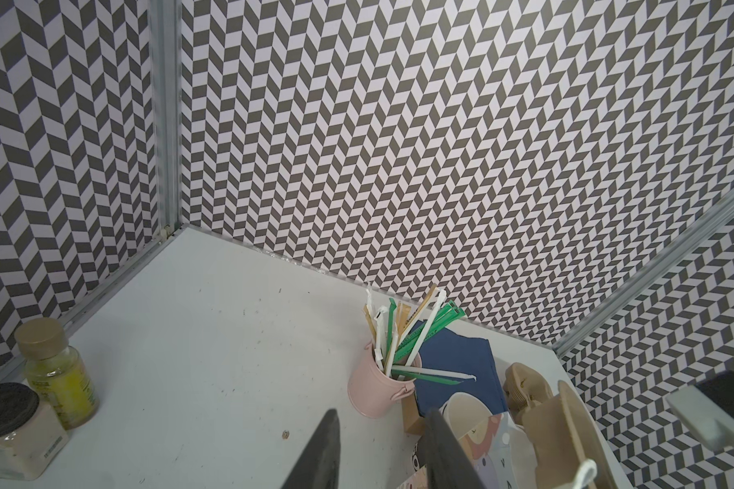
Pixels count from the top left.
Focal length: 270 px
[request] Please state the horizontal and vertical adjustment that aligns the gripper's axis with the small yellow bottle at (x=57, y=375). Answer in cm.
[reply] 31.3 left, 12.8 down
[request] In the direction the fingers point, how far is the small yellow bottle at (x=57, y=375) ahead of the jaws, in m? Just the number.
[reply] 0.135
